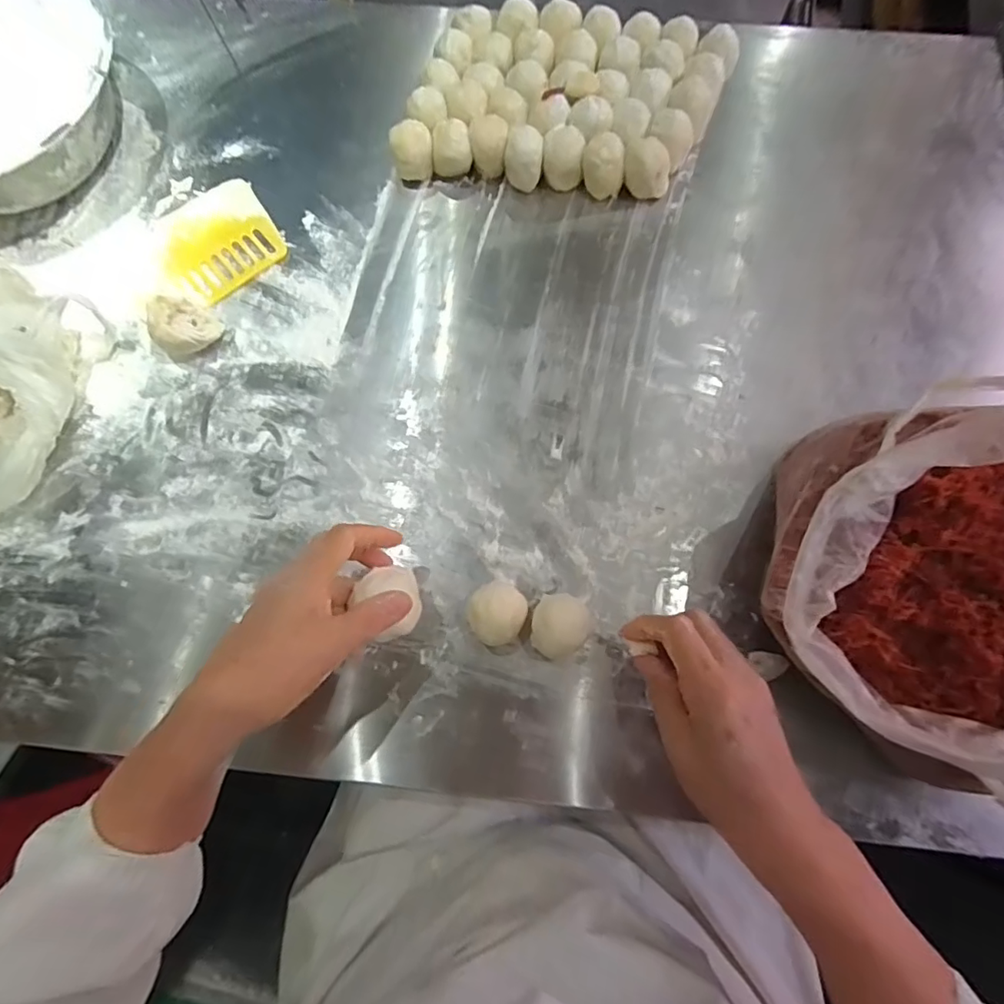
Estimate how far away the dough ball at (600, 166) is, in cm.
51.3
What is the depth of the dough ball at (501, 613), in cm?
39.7
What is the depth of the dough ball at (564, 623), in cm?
40.1
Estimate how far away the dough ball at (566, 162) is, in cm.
51.9
